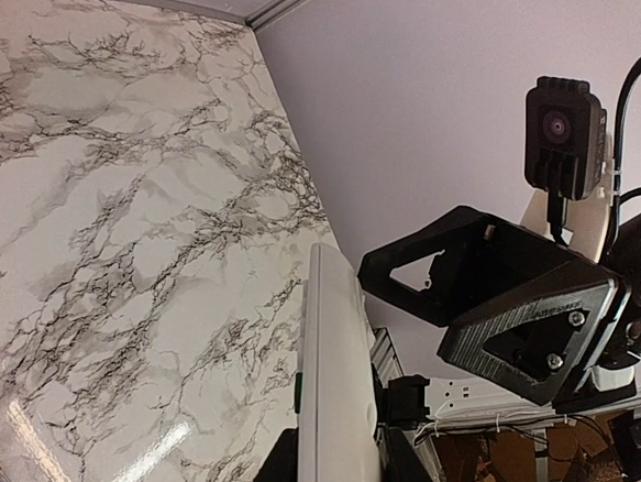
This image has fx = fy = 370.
**Question:** Estimate the distance from the camera to the point at [275, 43].
(A) 427 mm
(B) 154 mm
(C) 256 mm
(D) 710 mm
**Answer:** D

**Question:** depth from camera for the point at [227, 255]
(A) 805 mm
(B) 2256 mm
(C) 1348 mm
(D) 481 mm
**Answer:** D

**Question:** I want the one farther from the camera, the point at [473, 176] or the point at [39, 97].
(A) the point at [39, 97]
(B) the point at [473, 176]
**Answer:** B

**Question:** Of the point at [556, 461] and the point at [81, 477], which sits deeper in the scene?
(A) the point at [81, 477]
(B) the point at [556, 461]
**Answer:** B

**Question:** Estimate depth: the point at [241, 221].
(A) 1183 mm
(B) 784 mm
(C) 519 mm
**Answer:** C

**Question:** Measure the point at [556, 461] to the point at [81, 477], straight line.
(A) 957 mm
(B) 482 mm
**Answer:** A

